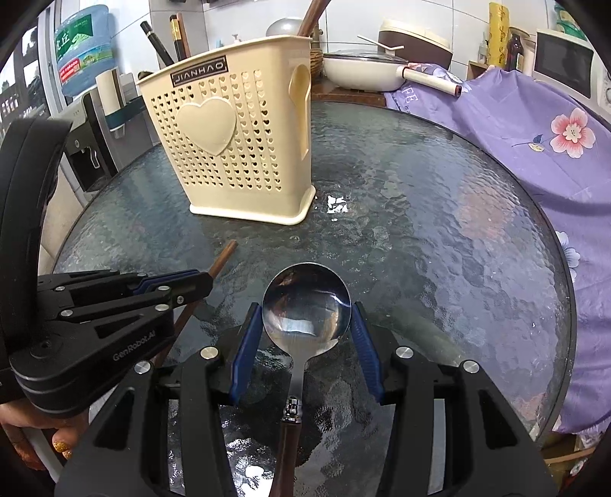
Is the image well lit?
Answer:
Yes, the scene is bright enough to see the tabletop and the objects on it clearly.
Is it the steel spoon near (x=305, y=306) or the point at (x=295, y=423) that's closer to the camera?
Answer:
The point at (x=295, y=423)
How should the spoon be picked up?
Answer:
Grip it gently by its handle.
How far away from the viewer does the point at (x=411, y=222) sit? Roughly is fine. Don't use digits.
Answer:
Two hundred nine millimetres
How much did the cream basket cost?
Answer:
I can't tell its price from the photo.
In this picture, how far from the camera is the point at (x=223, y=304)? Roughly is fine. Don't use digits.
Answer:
One hundred sixty-five millimetres
